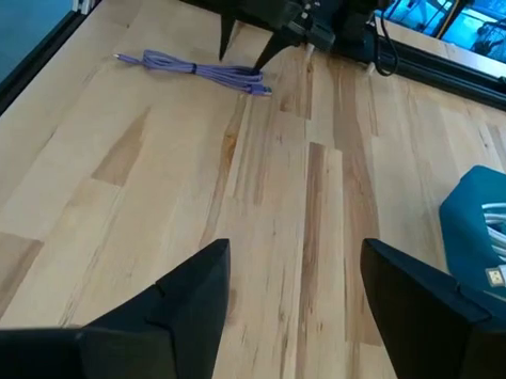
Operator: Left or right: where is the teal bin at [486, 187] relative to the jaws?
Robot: Right.
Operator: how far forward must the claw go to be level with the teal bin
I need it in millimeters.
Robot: About 262 millimetres.
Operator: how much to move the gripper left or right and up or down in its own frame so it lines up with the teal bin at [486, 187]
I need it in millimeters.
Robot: Right 229 millimetres and down 72 millimetres.
